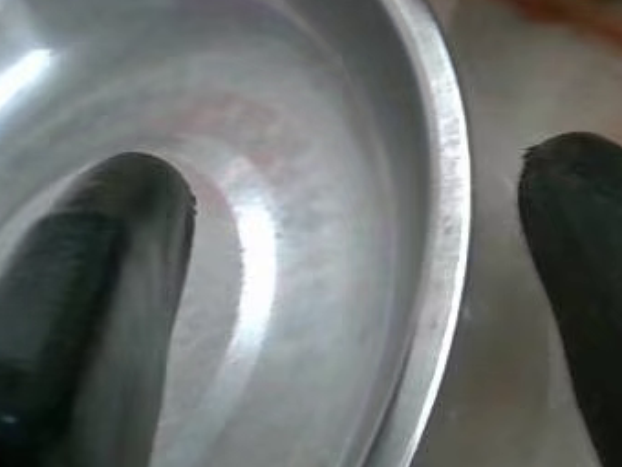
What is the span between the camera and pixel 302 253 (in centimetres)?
14.7

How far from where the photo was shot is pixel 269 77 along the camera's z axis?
0.551 feet

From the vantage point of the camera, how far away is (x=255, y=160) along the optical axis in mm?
164

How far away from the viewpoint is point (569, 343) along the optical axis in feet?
0.263

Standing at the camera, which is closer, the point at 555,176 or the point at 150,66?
the point at 555,176

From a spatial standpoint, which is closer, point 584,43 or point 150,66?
point 584,43

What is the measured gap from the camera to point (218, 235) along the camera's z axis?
0.523 ft

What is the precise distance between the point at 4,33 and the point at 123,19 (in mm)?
35

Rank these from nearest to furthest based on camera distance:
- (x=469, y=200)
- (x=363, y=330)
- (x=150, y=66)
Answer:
1. (x=469, y=200)
2. (x=363, y=330)
3. (x=150, y=66)

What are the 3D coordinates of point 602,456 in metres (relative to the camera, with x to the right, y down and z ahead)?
(0.030, 0.023, 0.074)

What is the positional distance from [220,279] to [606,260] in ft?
0.315

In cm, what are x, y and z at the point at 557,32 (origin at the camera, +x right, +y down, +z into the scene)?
(4.8, -4.0, 14.3)

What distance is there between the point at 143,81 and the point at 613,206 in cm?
14.3

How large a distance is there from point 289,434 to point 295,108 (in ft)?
0.228

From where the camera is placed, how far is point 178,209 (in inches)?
3.79

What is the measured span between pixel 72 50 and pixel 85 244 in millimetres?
146

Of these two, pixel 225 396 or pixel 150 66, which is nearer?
pixel 225 396

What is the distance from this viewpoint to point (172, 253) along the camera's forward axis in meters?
0.090

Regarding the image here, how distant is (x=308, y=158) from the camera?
0.505ft

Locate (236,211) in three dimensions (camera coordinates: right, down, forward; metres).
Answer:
(-0.016, -0.005, 0.161)

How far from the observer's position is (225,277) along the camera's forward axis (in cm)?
15.4

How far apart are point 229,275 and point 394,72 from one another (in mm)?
55

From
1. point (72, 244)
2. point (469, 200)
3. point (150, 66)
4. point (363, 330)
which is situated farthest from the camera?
point (150, 66)
